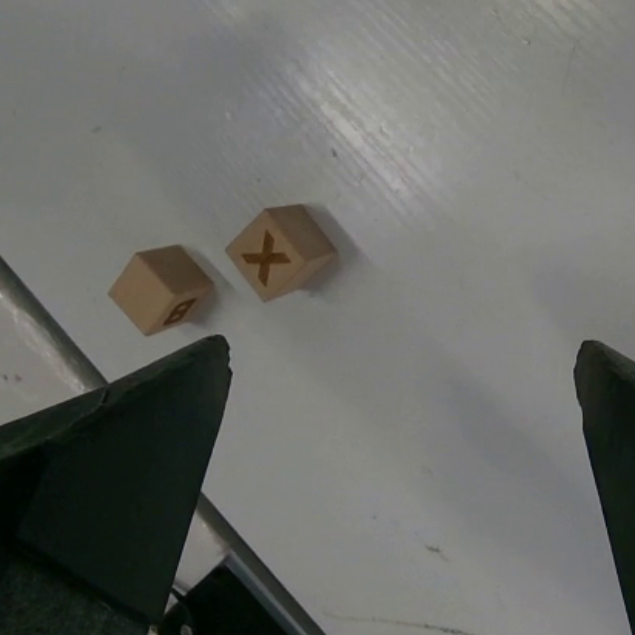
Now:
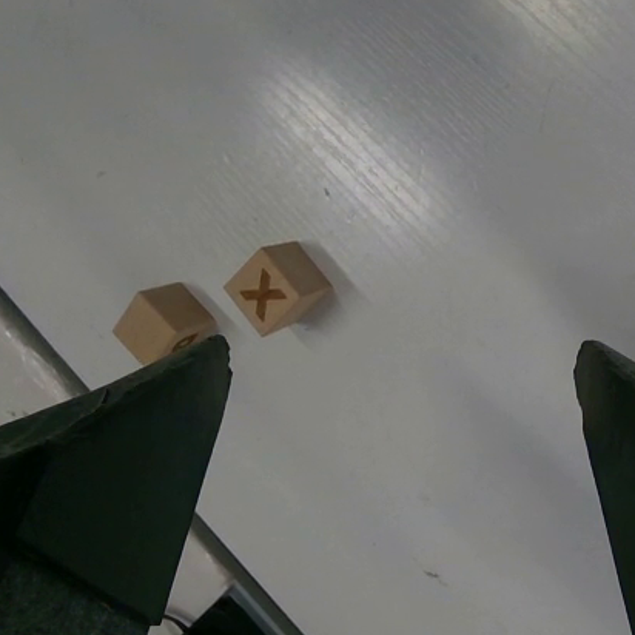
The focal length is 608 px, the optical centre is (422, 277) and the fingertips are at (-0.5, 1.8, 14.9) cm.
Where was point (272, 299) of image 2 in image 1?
[276, 263]
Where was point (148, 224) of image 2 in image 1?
[146, 183]
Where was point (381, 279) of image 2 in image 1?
[388, 245]
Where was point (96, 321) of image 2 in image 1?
[90, 282]
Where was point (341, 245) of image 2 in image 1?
[348, 209]
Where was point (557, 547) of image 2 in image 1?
[557, 531]
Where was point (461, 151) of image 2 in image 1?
[478, 112]
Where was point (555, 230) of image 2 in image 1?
[571, 201]
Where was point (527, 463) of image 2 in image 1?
[529, 446]
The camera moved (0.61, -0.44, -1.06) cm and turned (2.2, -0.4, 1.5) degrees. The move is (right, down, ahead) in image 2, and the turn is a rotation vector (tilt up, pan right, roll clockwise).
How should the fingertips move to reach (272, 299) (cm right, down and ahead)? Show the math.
Match in image 1: (276, 263)
Lens distortion: small
Without the rotation = (276, 263) rotated by (-2.2, 0.4, -1.5) degrees = (280, 290)
Parallax in y = 290 - 299 = -9 px, too small to triangulate
Depth by eye ≈ 27.1 cm
Right of the camera = (x - centre x) * depth / focal length = (272 - 422) * 27.1 / 608 = -6.7 cm
Down from the camera = (y - centre y) * depth / focal length = (299 - 277) * 27.1 / 608 = 1.0 cm
From the fingertips = (right, down, depth) - fingertips = (-6.7, 1.0, 27.1) - (-0.5, 1.8, 14.9) = (-6.2, -0.8, 12.2) cm
Between the fingers? no
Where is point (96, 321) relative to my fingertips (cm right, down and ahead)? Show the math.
Match in image 1: (90, 282)
Lens distortion: small
Without the rotation = (90, 282) rotated by (-2.2, 0.4, -1.5) degrees = (96, 314)
Parallax in y = 314 - 321 = -7 px, too small to triangulate
Depth by eye ≈ 34.7 cm
Right of the camera ≈ -18.8 cm
Down from the camera ≈ 2.5 cm
From the fingertips = (right, down, depth) - fingertips = (-18.8, 2.5, 34.7) - (-0.5, 1.8, 14.9) = (-18.3, 0.7, 19.8) cm
Between the fingers? no
